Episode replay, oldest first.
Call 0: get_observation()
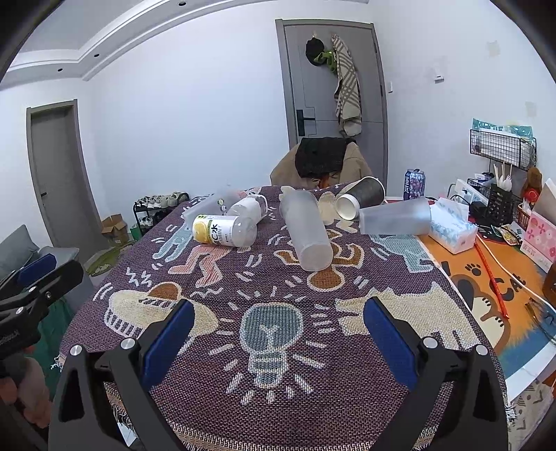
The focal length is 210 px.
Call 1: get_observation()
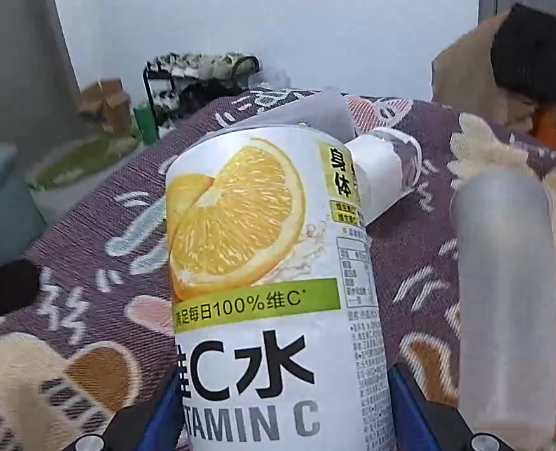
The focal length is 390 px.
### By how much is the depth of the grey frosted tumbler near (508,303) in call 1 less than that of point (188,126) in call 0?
147.4 cm.

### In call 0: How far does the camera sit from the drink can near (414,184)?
49.7 cm.

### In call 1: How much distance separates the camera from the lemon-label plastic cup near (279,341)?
8.5 cm.

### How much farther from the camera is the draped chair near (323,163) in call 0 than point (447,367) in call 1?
81.6 cm.

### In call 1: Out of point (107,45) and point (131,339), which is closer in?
Point (131,339).

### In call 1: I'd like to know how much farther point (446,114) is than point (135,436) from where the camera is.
37.3 cm.

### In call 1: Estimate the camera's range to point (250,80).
184.8 cm.

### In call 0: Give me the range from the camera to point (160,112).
159.0 cm.

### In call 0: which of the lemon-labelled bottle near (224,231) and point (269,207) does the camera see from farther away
Point (269,207).

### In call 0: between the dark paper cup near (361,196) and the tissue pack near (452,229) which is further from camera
The dark paper cup.

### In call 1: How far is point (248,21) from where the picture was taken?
176.1 cm.

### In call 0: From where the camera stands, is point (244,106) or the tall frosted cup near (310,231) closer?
The tall frosted cup near (310,231).

